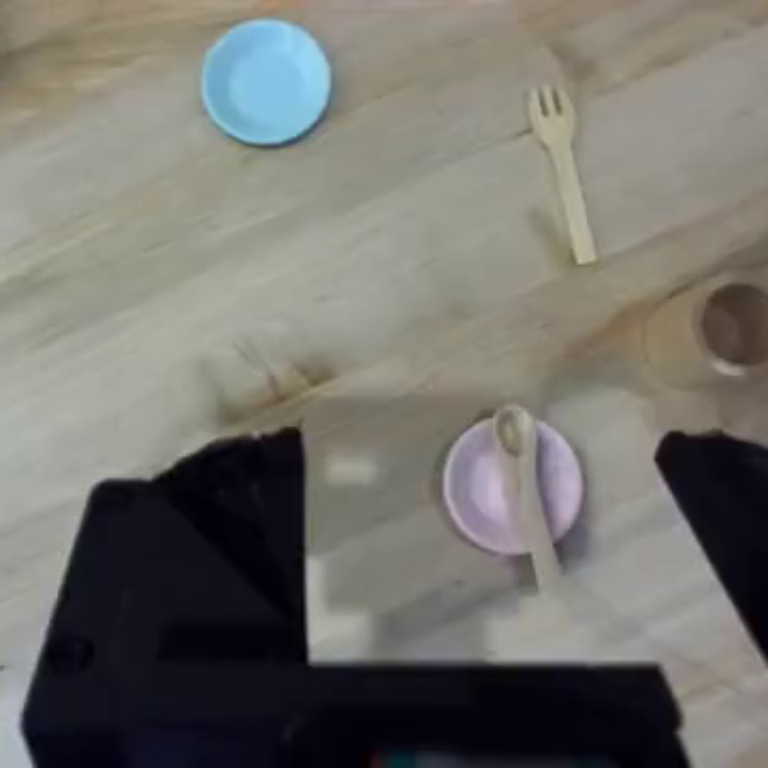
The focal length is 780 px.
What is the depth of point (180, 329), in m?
0.472
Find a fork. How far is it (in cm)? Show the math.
Pixel: (553, 118)
Edge pixels: (547, 85), (574, 256)
Apparent span = sqrt((574 - 547)^2 + (256 - 85)^2) = 173 px
Real span: about 10.9 cm
Depth = focal length * real span / apparent span = 780 * 10.9 / 173 = 49.1 cm
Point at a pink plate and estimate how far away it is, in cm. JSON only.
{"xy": [472, 478], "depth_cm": 45.2}
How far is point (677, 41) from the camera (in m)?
0.480
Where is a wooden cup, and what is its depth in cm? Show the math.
Pixel: (720, 333)
Edge pixels: (710, 280), (730, 382)
Apparent span = sqrt((730 - 710)^2 + (382 - 280)^2) = 104 px
Real span: about 5.5 cm
Depth = focal length * real span / apparent span = 780 * 5.5 / 104 = 41.2 cm
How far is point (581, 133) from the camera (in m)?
0.476
